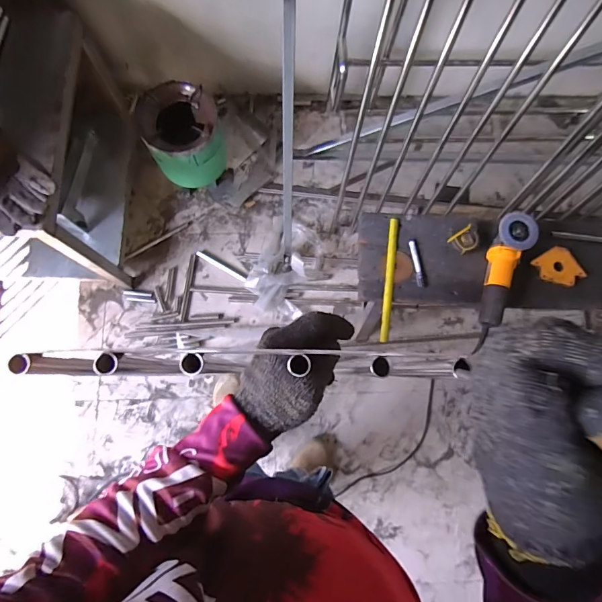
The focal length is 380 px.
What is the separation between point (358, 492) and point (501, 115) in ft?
3.71

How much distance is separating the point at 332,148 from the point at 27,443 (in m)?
1.33

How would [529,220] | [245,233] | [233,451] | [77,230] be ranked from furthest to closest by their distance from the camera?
1. [245,233]
2. [77,230]
3. [529,220]
4. [233,451]

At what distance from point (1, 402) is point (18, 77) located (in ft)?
3.17

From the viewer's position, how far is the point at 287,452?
1.25 m

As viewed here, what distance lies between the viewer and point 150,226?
1.39m

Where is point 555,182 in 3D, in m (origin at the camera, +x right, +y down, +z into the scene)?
(0.750, -0.349, 1.132)

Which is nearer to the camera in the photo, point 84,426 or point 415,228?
point 415,228

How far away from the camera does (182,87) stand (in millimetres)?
1128

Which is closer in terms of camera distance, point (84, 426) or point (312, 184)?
point (84, 426)

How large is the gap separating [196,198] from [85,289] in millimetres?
501

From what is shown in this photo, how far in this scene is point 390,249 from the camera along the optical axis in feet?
3.35

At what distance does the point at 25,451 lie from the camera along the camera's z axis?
1213mm

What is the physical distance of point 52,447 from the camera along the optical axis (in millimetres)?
1214

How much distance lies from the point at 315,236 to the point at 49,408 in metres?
1.06

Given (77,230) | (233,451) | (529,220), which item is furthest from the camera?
(77,230)

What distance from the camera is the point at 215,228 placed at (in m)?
1.42

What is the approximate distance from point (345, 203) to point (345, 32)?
530mm

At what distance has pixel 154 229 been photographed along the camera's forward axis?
139.6 centimetres

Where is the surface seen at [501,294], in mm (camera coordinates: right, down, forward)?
(496, -16, 952)

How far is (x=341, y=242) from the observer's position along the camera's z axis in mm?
1419

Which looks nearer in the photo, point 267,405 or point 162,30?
point 267,405

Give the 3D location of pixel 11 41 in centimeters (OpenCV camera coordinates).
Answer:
(-68.6, -61.6, 91.4)
